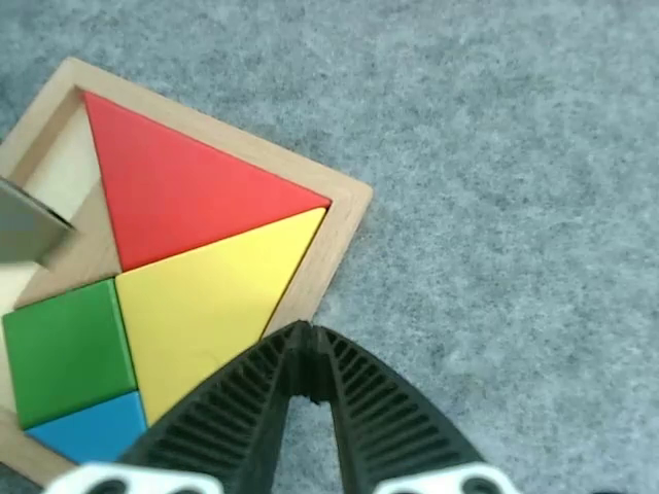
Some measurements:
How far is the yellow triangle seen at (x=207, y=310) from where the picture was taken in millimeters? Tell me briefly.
Maybe 138 millimeters.

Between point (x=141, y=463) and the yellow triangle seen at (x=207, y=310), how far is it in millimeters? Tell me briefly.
My estimate is 64 millimeters.

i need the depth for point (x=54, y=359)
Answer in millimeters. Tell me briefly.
Its depth is about 135 millimeters.

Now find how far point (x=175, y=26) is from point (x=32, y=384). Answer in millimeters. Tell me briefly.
They're about 134 millimeters apart.

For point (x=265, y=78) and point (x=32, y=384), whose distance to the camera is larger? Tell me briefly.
Point (x=265, y=78) is the farther one.

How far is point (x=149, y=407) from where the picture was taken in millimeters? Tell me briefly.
Maybe 130 millimeters.

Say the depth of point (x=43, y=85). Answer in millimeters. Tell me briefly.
Estimated at 173 millimeters.

